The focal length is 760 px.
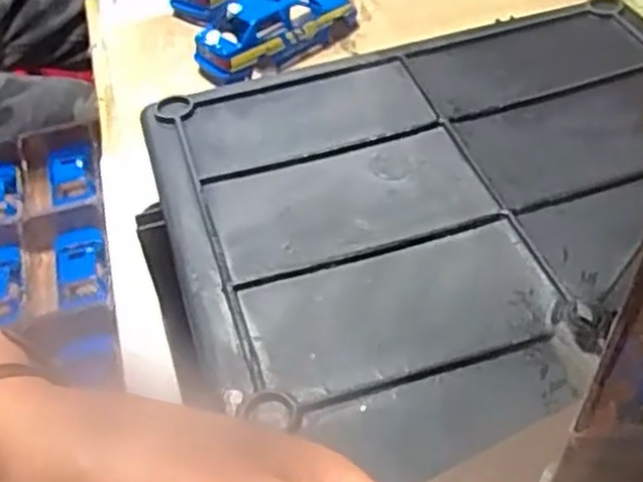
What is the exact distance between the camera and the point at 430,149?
35.4 cm

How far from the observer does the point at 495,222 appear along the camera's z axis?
31.6 centimetres

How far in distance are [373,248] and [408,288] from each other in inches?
0.96

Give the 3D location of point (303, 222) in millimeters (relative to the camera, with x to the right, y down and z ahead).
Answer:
(-7, -7, 327)

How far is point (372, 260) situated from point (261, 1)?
1.143 ft

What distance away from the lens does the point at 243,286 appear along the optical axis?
301 mm

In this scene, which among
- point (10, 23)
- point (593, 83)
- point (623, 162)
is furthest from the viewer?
point (10, 23)

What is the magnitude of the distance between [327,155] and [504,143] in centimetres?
8.3

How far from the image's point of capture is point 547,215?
0.318 m

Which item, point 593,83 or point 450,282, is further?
point 593,83

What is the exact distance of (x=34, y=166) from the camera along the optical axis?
2.963ft

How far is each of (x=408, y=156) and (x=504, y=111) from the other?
57 millimetres

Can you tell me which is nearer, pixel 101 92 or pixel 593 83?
pixel 593 83

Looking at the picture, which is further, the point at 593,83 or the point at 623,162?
the point at 593,83

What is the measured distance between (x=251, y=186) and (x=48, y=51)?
3.300 feet

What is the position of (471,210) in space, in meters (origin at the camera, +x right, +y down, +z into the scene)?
(0.065, -0.013, 0.323)

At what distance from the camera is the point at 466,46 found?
0.410m

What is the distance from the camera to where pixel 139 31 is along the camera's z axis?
0.654m

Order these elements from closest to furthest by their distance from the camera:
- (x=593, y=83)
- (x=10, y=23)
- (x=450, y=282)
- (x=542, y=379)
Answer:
(x=542, y=379) < (x=450, y=282) < (x=593, y=83) < (x=10, y=23)

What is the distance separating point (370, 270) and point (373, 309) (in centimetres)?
2.0

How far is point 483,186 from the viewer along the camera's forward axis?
0.333m

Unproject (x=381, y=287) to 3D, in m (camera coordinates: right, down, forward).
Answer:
(0.024, 0.019, 0.299)

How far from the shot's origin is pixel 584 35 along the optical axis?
0.407 m
